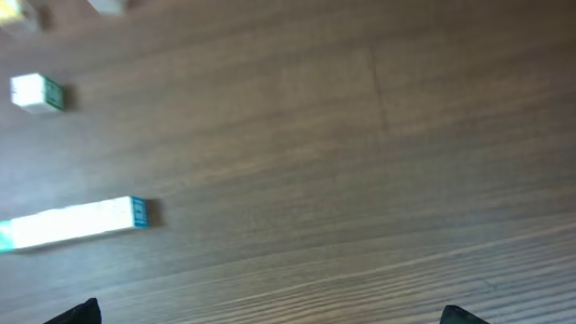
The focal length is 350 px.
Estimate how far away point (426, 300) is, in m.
0.32
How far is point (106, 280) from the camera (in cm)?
35.0
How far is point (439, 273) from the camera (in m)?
0.33
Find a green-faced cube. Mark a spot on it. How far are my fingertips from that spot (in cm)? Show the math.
Where the fingertips would meet: at (268, 322), depth ~ 9.5 cm
Green-faced cube: at (36, 91), depth ~ 35.1 cm
Ahead = object depth - fingertip depth = 35.1 - 9.5 = 25.6 cm
Right of the fingertips ~ -23.5 cm
Down from the fingertips ~ -13.8 cm
Total distance = sqrt(ahead**2 + right**2 + down**2) = sqrt(25.6**2 + (-23.5)**2 + (-13.8)**2) = 37.4 cm
